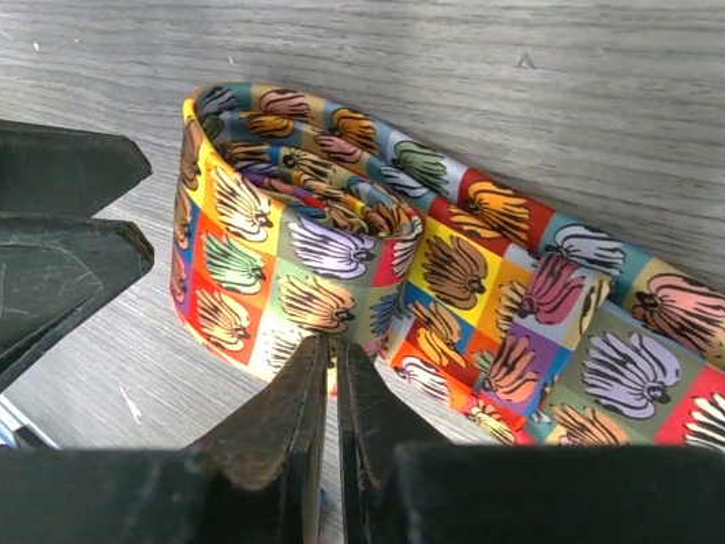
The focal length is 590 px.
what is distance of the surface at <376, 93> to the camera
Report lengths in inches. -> Around 6.1 inches.
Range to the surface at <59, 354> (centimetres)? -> Roughly 36.7 centimetres from the viewpoint.
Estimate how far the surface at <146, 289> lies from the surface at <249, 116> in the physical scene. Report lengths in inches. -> My estimate is 5.5 inches.
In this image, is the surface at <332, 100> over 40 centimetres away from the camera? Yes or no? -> no
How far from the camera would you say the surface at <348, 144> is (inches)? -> I'd estimate 6.2 inches.
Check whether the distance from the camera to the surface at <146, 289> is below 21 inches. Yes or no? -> yes
